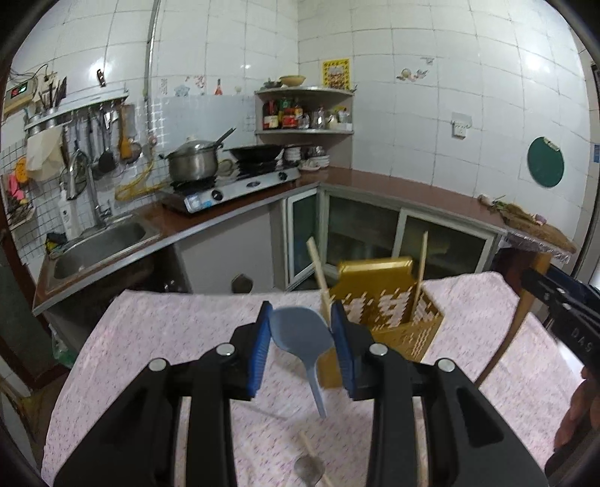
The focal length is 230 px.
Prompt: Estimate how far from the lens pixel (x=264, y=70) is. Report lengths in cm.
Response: It's roughly 138.3cm from the lens.

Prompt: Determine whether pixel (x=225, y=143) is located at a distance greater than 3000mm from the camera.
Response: No.

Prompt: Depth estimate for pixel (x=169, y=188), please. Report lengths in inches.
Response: I'd estimate 38.5in.

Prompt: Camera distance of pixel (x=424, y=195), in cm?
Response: Depth: 117.6cm.

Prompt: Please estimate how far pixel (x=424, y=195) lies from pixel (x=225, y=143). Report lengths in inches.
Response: About 51.3in apart.

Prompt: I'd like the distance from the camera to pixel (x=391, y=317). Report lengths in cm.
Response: The depth is 32.7cm.

